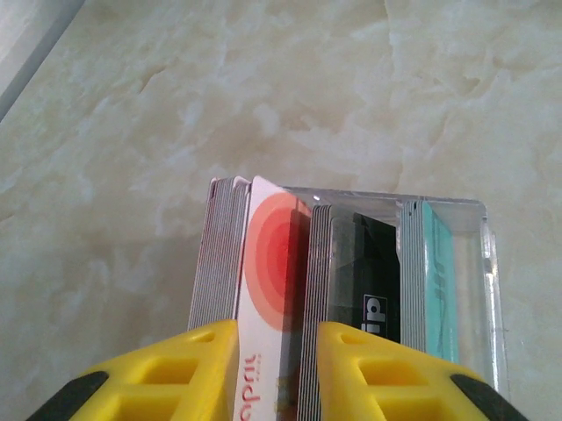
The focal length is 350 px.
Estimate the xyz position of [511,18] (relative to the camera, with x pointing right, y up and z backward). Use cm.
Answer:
(14.4, 11.8, -20.8)

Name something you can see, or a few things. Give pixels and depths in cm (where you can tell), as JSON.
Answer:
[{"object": "red credit card", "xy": [268, 263], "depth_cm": 12.4}, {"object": "clear box", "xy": [483, 254]}]

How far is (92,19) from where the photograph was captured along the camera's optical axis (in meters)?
0.30

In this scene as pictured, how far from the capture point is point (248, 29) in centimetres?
25.4

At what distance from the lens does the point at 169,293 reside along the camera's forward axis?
205 millimetres

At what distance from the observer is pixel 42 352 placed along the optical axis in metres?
0.21

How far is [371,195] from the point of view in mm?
141

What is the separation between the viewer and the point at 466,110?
0.20 metres

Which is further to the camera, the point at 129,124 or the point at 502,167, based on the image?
the point at 129,124

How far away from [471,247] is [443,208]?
0.150 ft

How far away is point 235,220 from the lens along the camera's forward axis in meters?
0.12

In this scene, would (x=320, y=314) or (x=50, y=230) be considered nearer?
(x=320, y=314)

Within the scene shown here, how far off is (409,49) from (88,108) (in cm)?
23.8

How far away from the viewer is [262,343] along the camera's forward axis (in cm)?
11.7

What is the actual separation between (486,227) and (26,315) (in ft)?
0.91

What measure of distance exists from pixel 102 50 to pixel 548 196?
0.33 metres

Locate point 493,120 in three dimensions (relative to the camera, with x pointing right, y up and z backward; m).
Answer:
(0.122, 0.052, -0.192)

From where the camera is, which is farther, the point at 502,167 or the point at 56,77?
the point at 56,77
